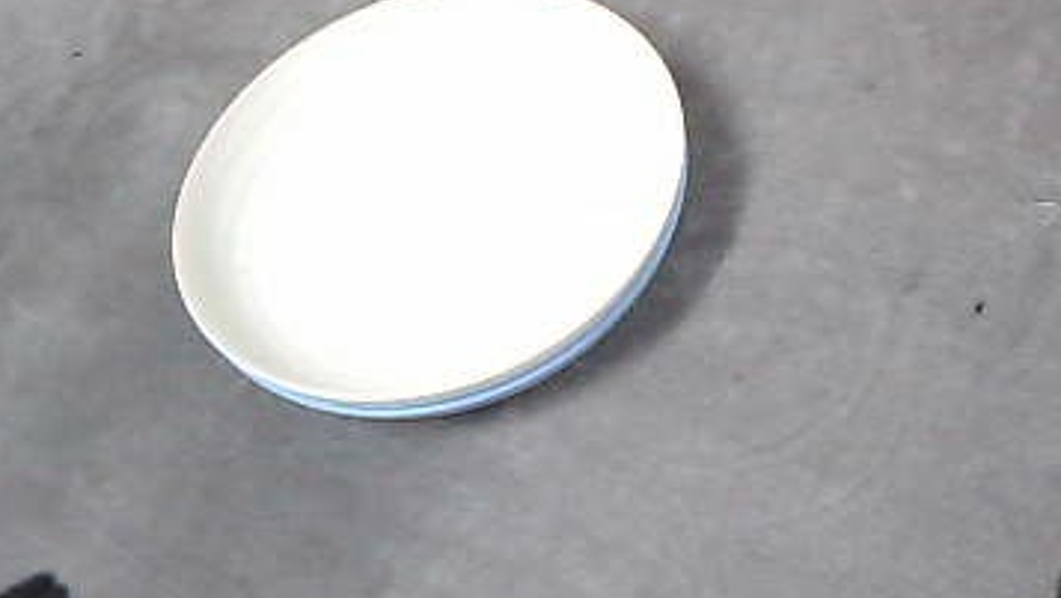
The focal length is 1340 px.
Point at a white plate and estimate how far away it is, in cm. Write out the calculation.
Location: (435, 200)
Opposite edges: (198, 320), (671, 83)
Size in pixels = √((671 - 198)² + (320 - 83)²) = 529 px
Actual size ≈ 19.7 cm
Distance = focal length · actual size / size in pixels = 1340 · 19.7 / 529 = 49.9 cm
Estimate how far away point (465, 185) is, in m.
0.527
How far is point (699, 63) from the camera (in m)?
0.550
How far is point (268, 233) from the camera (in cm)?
53.7
